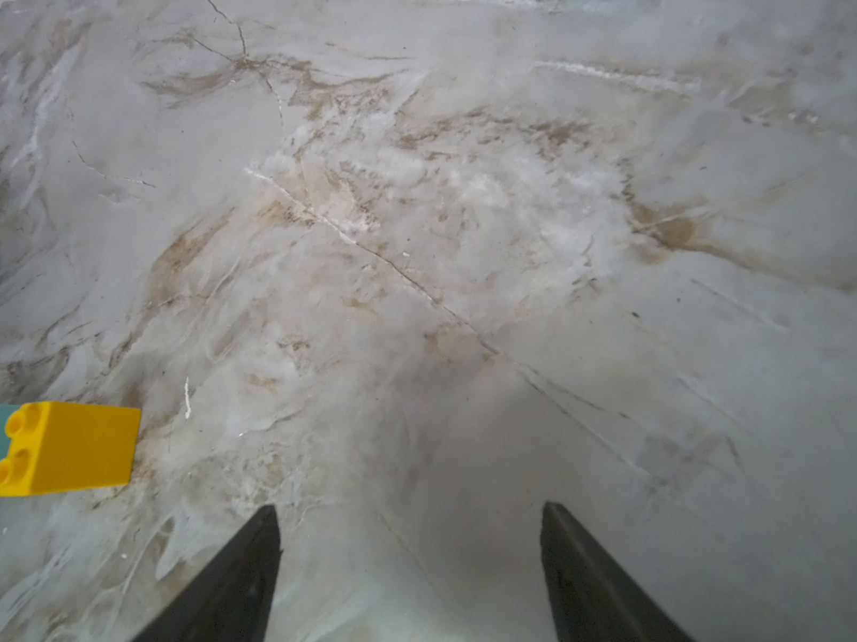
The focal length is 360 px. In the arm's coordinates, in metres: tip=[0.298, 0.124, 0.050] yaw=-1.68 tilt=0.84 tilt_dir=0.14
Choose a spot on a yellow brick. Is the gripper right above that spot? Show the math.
Yellow brick: pixel (71, 449)
Where the gripper would land: (441, 507)
Error right in the picture: about -0.140 m
Error up in the picture: about 0.018 m
Picture right, in the arm's axes = (cos(yaw), sin(yaw)) = (cos(-1.68), sin(-1.68)) = (-0.109, -0.994)
Picture up, in the arm's axes = (-sin(yaw), cos(yaw)) = (0.994, -0.109)
Move = error right * picture right + error up * picture up = -0.140 * (-0.109, -0.994) + 0.018 * (0.994, -0.109) = (0.033, 0.137) m
Goal = tip + move = (0.298, 0.124) + (0.033, 0.137) = (0.331, 0.261) m
Distance to move = sqrt(0.033^2 + 0.137^2) = 0.141 m
Lined up (within 0.02 m)? 0.141 >= 0.02, so no
